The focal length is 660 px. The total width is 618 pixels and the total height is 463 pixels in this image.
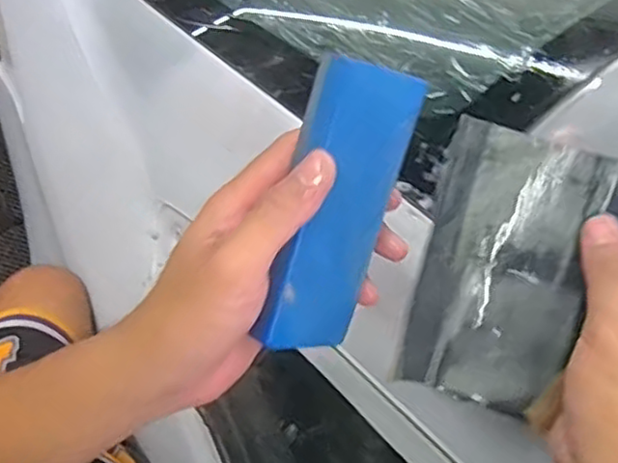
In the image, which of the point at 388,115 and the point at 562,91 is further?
the point at 562,91

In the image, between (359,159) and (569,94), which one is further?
(569,94)

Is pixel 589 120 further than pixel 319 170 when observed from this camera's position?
Yes

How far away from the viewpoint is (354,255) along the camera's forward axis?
1.101ft

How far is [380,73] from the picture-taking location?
0.299m

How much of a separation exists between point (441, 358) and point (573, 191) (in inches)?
4.21

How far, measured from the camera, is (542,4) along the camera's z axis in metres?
0.591

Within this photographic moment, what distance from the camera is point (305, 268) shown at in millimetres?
321

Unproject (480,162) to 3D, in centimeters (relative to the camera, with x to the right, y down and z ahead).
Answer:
(8.7, -3.6, 34.5)

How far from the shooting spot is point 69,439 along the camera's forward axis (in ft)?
0.994

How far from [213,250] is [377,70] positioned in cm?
10.9

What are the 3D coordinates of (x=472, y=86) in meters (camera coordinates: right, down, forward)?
(0.133, -0.119, 0.544)

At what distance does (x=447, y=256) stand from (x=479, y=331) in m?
0.041

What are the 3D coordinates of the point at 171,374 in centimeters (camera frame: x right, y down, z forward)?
(-6.0, 6.2, 29.1)

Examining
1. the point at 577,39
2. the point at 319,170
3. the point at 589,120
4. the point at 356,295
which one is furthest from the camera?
the point at 577,39

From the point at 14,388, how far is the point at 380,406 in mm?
266

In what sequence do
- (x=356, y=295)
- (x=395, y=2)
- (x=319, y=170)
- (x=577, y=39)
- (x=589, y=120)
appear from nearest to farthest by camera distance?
(x=319, y=170)
(x=356, y=295)
(x=589, y=120)
(x=577, y=39)
(x=395, y=2)

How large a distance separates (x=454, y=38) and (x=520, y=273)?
0.983 feet

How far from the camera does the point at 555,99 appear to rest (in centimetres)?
51.8

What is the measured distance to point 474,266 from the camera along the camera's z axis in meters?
0.352

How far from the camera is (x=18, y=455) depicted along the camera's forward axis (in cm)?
30.6

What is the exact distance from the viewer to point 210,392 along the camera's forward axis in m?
0.320

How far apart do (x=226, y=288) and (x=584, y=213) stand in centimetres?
18.3
